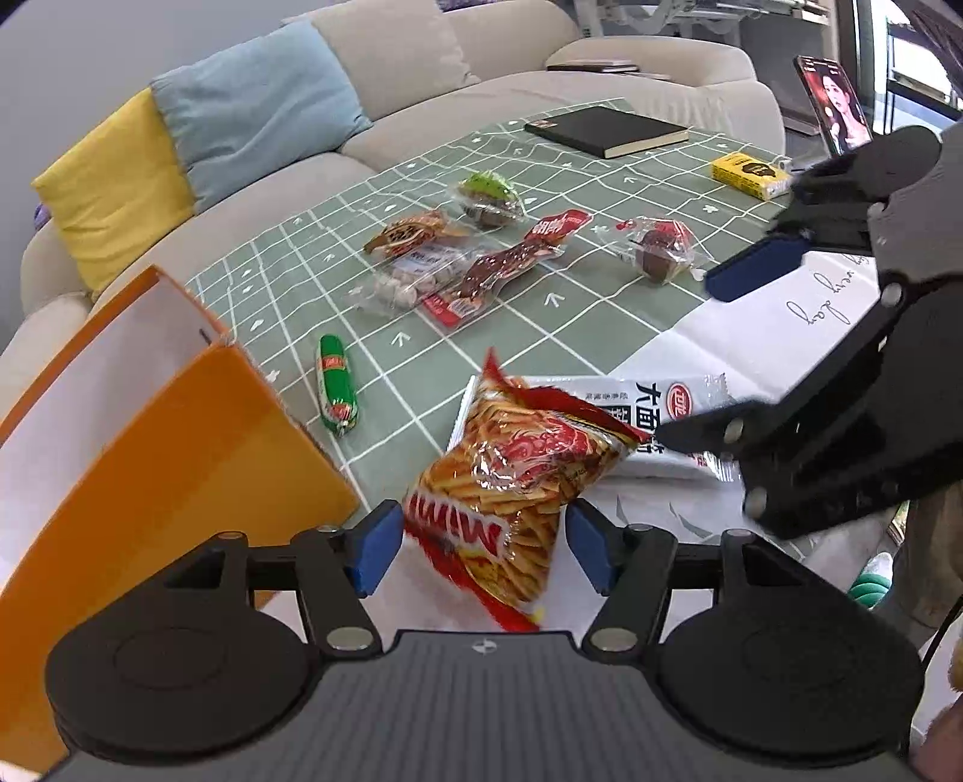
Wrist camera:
I'm curious how wide the green sausage stick is. Best guess: 22 millimetres.
what is distance between the white sheet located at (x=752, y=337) and the red-and-yellow stick-snack bag located at (x=511, y=482) It's about 194 millimetres.
